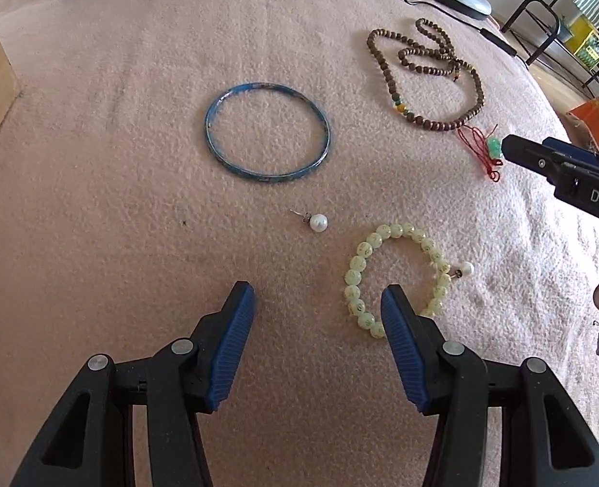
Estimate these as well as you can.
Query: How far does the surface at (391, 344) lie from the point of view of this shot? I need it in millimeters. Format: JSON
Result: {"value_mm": 102}
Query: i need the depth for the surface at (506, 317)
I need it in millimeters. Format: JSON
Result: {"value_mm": 153}
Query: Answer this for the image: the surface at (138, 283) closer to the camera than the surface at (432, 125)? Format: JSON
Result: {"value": true}
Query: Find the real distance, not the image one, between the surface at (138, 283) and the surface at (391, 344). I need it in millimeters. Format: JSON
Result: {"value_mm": 106}
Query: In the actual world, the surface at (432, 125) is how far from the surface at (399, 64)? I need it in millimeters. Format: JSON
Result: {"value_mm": 67}
